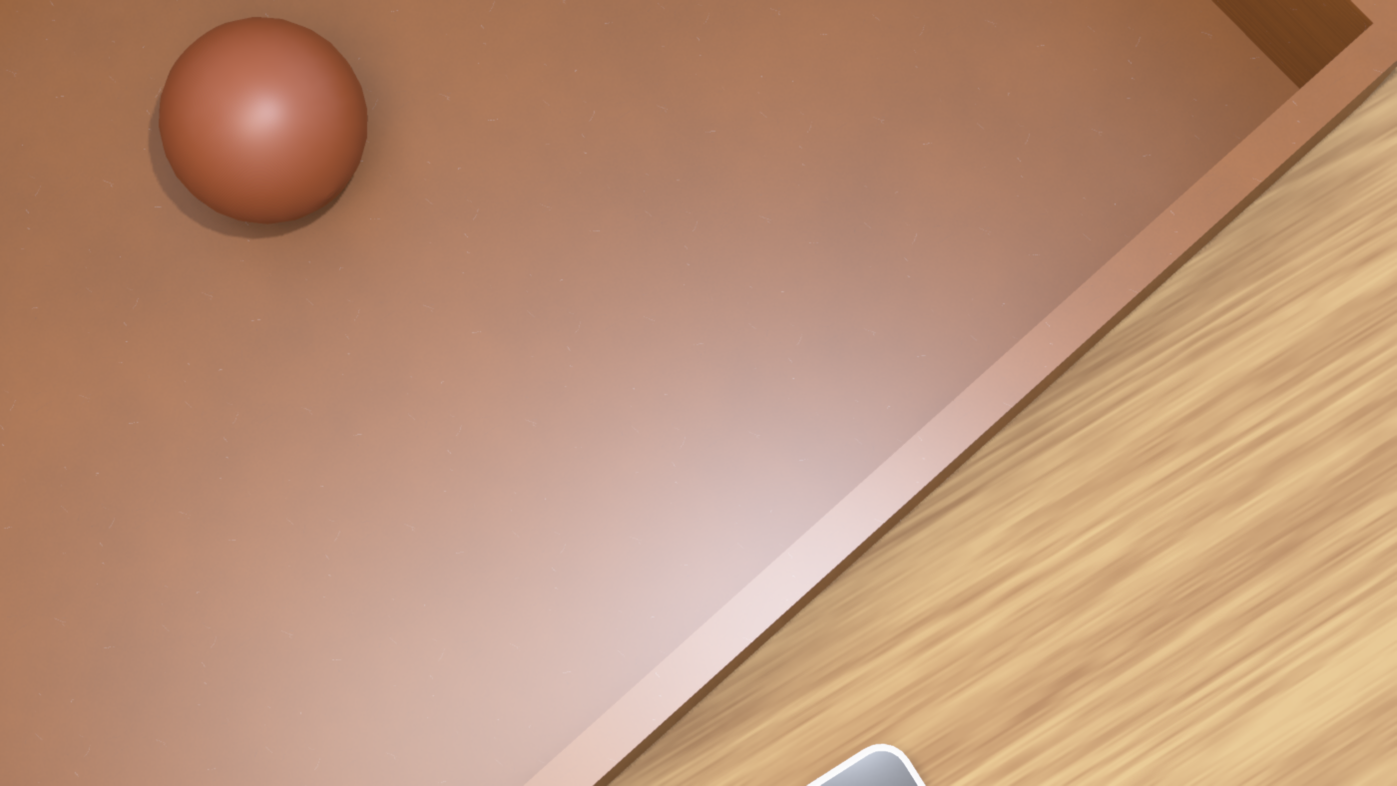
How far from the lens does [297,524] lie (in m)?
0.723

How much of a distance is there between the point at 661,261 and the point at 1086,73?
0.160m

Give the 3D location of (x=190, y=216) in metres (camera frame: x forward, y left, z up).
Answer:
(0.743, 0.172, 0.060)

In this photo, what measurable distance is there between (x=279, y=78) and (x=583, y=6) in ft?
0.400

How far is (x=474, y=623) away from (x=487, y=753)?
0.042 meters

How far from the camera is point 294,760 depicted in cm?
70.8

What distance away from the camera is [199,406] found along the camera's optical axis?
2.397ft

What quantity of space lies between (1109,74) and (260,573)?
33.2 centimetres

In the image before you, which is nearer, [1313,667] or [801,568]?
[801,568]

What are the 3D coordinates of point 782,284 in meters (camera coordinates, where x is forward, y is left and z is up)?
(0.740, -0.028, 0.036)

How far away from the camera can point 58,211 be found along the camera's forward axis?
74.3 centimetres

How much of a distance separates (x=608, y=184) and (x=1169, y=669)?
0.247 meters

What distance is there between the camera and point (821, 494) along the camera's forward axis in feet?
2.382

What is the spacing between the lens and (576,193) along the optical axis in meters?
0.746

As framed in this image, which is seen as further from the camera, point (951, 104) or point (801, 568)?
point (951, 104)

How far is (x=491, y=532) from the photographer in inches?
28.46

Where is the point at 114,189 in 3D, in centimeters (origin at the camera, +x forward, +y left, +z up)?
(74.5, 19.8, 6.9)

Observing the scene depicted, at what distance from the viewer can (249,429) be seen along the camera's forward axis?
72.9cm

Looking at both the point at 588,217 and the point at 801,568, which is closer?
the point at 801,568

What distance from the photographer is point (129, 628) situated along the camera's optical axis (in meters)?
0.716

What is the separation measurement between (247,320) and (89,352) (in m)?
0.054
